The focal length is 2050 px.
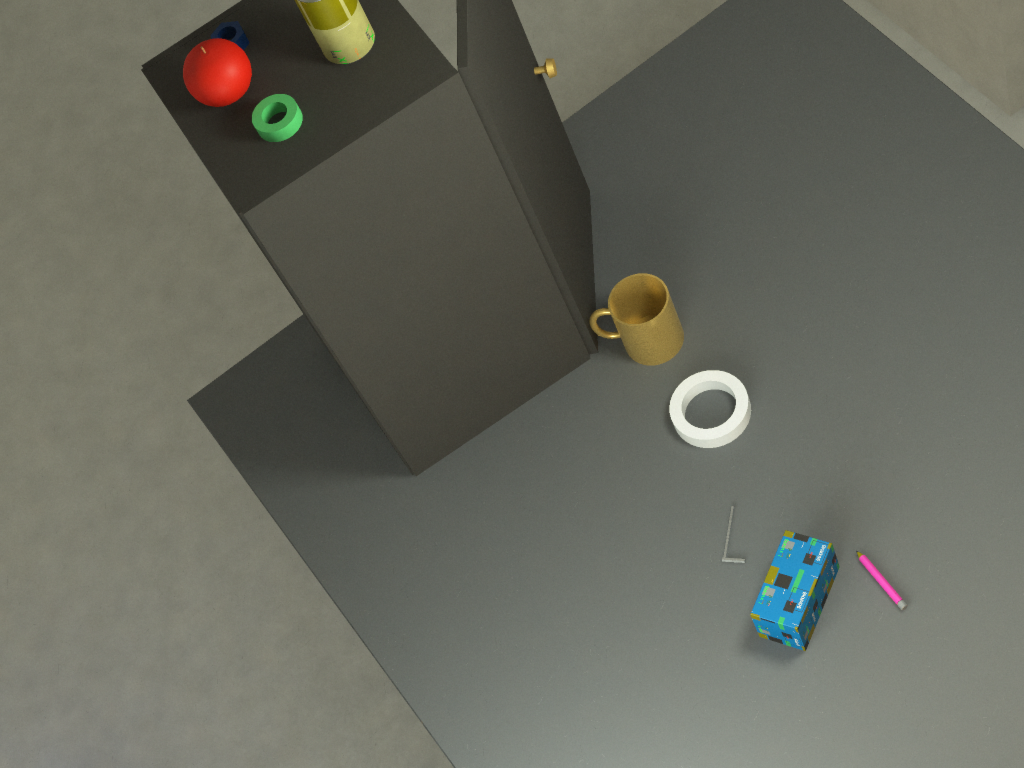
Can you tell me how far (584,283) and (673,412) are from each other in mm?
235

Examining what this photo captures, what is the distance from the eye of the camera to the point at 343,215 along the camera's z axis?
2.463m

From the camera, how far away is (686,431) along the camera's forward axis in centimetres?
280.3

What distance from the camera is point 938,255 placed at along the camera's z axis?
9.399 feet

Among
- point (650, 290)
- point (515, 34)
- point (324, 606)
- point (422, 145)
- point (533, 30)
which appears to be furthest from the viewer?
point (533, 30)

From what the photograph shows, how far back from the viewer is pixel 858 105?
9.950 ft

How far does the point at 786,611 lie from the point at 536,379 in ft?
1.757

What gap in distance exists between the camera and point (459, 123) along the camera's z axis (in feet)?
8.060

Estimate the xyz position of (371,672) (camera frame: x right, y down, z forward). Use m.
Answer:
(-0.250, 0.513, 3.650)

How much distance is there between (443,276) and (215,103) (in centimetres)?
38.5

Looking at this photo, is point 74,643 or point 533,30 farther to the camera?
point 533,30

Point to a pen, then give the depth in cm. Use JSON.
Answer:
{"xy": [882, 581], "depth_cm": 262.9}

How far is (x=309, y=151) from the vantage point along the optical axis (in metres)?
2.397

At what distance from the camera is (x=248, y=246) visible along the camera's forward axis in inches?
166.50

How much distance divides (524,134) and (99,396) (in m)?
1.737

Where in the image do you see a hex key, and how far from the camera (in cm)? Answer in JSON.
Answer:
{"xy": [728, 540], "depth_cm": 272.4}

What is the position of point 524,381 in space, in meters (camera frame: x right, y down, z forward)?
(0.018, -0.004, 2.890)

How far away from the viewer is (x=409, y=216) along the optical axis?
8.285 ft

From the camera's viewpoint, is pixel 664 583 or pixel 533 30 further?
pixel 533 30
